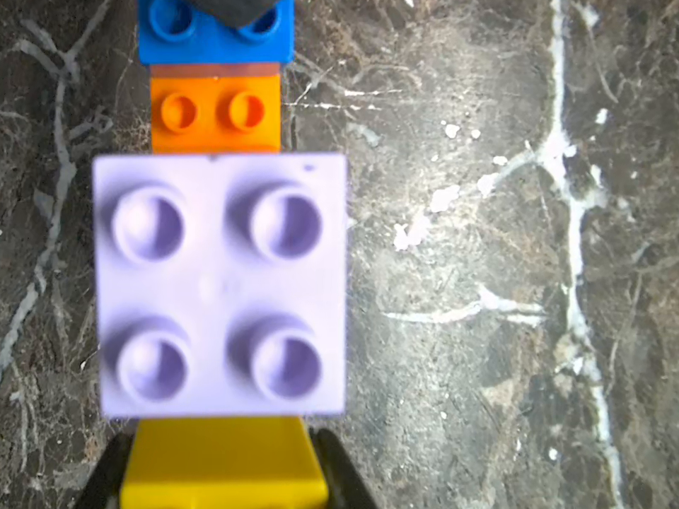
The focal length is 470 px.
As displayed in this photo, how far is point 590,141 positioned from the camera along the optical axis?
0.245 m

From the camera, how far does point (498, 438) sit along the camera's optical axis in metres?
0.258

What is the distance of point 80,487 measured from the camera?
0.695 feet

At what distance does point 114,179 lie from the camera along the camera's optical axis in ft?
0.177

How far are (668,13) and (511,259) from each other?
12.3 cm

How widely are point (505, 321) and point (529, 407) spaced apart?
0.039 metres

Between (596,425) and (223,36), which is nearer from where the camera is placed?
(223,36)

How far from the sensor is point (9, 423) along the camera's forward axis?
199 millimetres

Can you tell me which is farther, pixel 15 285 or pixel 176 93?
pixel 15 285

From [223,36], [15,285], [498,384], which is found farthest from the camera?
[498,384]

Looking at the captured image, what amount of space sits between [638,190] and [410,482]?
6.34 inches

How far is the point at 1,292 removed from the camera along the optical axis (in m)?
0.188

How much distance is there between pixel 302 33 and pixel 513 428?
19.4 centimetres

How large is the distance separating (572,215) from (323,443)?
0.630 feet

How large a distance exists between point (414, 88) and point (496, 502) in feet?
0.598

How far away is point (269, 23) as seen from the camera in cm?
7.9

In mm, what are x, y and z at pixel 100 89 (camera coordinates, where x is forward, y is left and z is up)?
(185, 104, 68)

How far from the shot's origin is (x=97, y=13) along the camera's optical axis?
0.179 m

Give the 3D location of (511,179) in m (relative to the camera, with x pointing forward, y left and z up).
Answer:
(0.239, -0.073, 0.034)

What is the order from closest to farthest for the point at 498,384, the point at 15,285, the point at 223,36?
the point at 223,36 → the point at 15,285 → the point at 498,384

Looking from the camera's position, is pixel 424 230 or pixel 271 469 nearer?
pixel 271 469

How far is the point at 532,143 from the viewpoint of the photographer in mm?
239

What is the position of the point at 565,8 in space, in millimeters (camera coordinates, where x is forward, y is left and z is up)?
(232, -96, 104)
